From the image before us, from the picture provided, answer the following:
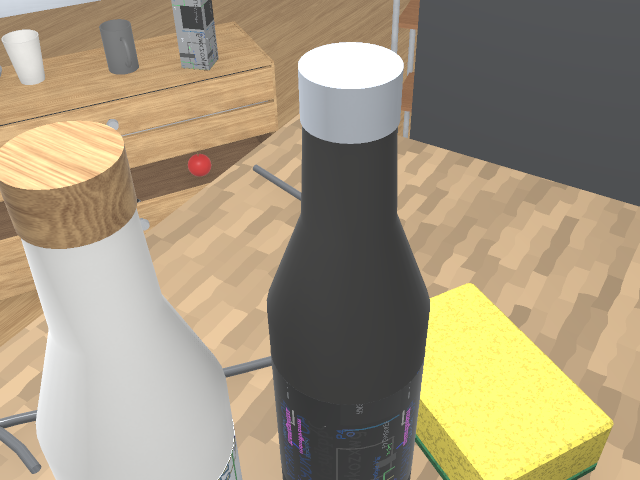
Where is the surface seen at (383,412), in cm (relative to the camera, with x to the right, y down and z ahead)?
(2.3, 6.3, 25.6)

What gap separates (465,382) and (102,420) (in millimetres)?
207

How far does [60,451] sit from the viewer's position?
0.662ft

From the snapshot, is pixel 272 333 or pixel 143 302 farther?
pixel 272 333

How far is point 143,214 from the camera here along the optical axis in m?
1.62

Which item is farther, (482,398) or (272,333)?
(482,398)

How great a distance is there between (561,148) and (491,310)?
0.50m

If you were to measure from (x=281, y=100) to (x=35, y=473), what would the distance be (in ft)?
7.48

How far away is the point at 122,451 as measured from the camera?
0.20 metres

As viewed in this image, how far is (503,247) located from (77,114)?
4.258ft

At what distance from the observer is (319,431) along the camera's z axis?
0.26 m

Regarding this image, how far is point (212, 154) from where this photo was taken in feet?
6.27

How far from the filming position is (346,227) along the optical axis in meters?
0.22

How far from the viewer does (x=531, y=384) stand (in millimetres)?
349

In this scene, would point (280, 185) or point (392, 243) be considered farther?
point (280, 185)

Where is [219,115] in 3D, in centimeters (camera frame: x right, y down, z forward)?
(-24.8, -30.7, 172.4)

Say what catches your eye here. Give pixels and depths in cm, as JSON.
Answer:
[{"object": "sponge", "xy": [500, 400], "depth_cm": 34.1}]

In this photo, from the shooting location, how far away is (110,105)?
1.58 meters
